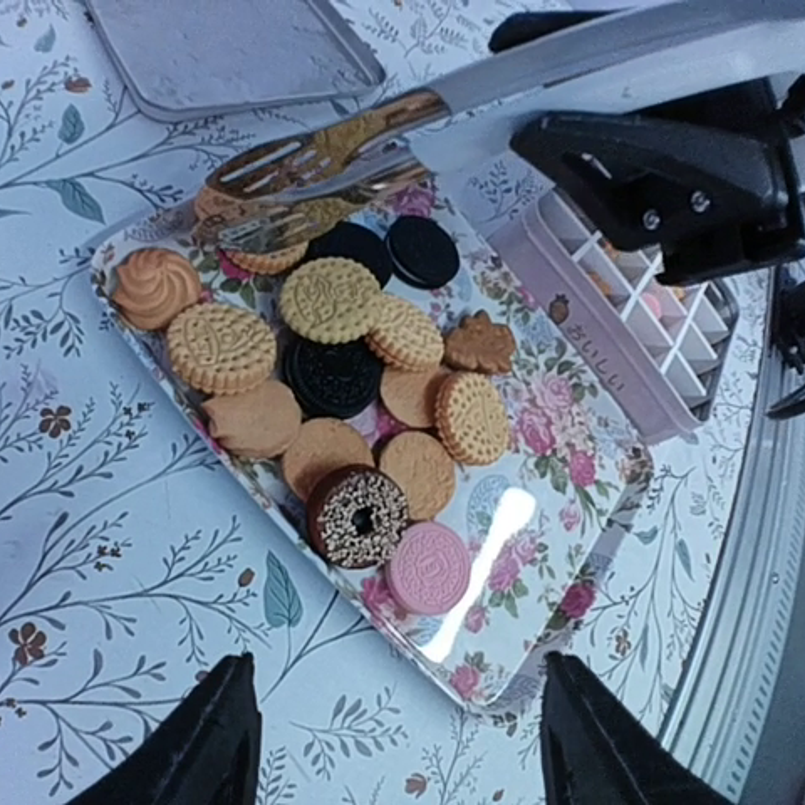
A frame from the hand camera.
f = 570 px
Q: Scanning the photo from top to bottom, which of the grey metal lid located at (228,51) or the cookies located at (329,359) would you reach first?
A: The grey metal lid.
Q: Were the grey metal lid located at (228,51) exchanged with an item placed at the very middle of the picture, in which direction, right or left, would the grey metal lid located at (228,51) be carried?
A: Right.
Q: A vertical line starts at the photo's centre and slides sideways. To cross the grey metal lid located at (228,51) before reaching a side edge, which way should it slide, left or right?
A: Left.
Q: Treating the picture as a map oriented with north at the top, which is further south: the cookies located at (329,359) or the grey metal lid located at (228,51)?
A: The cookies.
